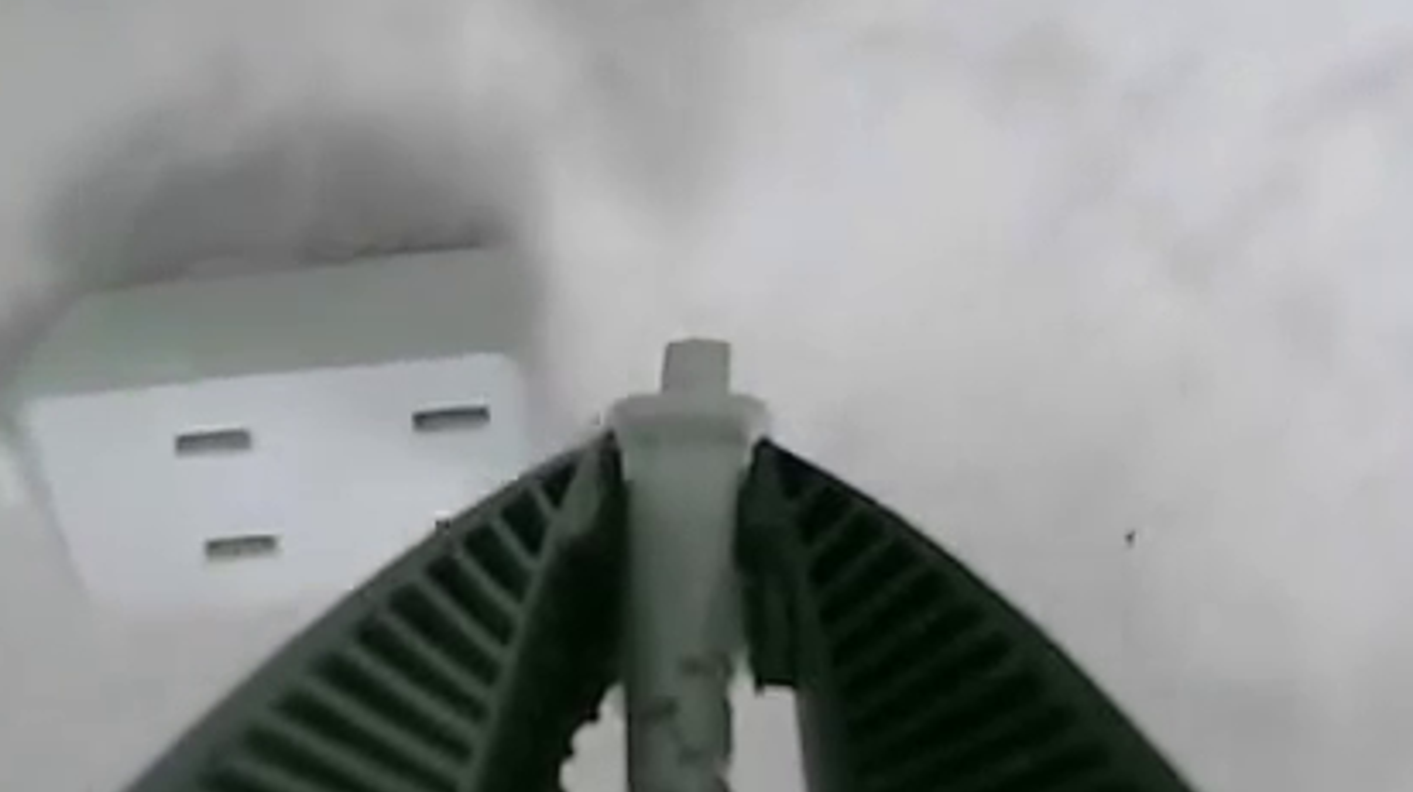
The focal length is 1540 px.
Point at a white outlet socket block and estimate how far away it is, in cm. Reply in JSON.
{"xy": [276, 416], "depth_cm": 14.7}
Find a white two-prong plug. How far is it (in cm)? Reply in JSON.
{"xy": [677, 567], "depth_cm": 12.4}
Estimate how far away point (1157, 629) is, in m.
0.195
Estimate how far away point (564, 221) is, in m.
0.163
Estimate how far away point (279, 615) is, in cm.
17.7
